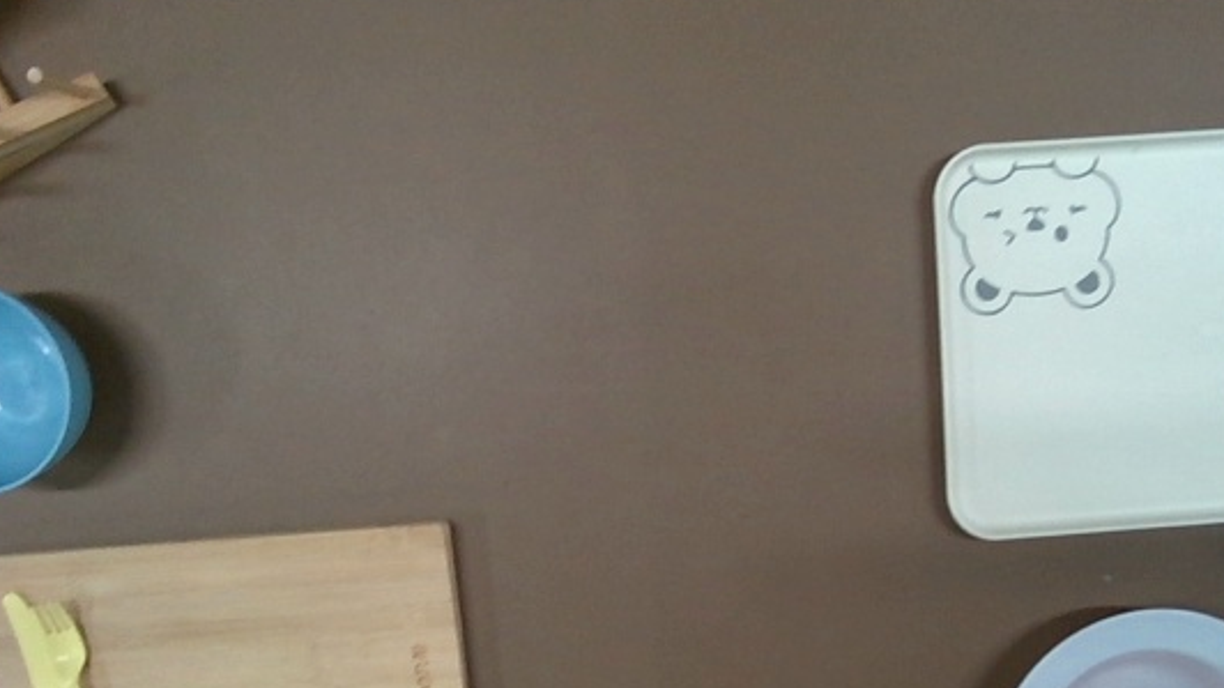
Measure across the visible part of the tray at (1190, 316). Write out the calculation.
Real span ≈ 26.5 cm
Opposite edges: (1180, 134), (1207, 520)
Span in the image = √((1207 − 1180)² + (520 − 134)²) = 387 px
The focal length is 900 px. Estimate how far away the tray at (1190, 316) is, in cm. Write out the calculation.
Distance from the camera = focal length × real span ÷ span in the image = 900 × 26.5 ÷ 387 = 61.6 cm
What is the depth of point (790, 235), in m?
0.60
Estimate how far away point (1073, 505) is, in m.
0.62
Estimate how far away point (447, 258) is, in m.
0.60
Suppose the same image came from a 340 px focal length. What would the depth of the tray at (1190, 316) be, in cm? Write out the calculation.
Distance from the camera = focal length × real span ÷ span in the image = 340 × 26.5 ÷ 387 = 23.3 cm
